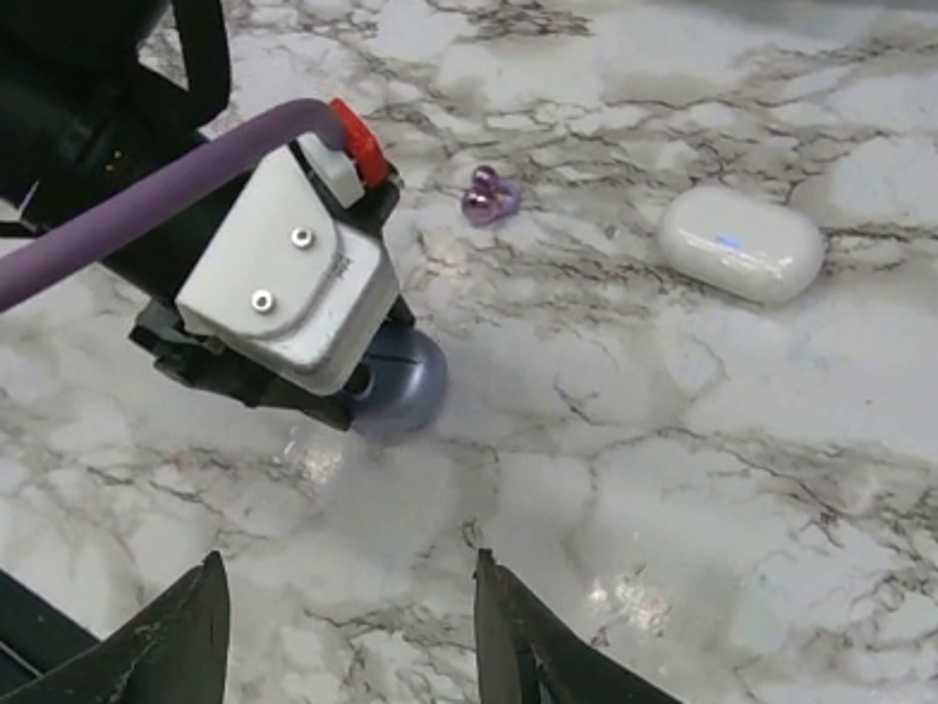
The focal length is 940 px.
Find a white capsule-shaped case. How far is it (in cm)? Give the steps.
Location: (740, 243)
Opposite edges: (664, 213), (817, 274)
Apparent size = √((817 − 664)² + (274 − 213)²) = 165 px
True size ≈ 6.7 cm
Distance from the camera = focal length × true size ÷ apparent size = 940 × 6.7 ÷ 165 = 38.2 cm
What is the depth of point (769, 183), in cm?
40.4
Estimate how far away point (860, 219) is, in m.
0.384
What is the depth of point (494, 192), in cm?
44.2
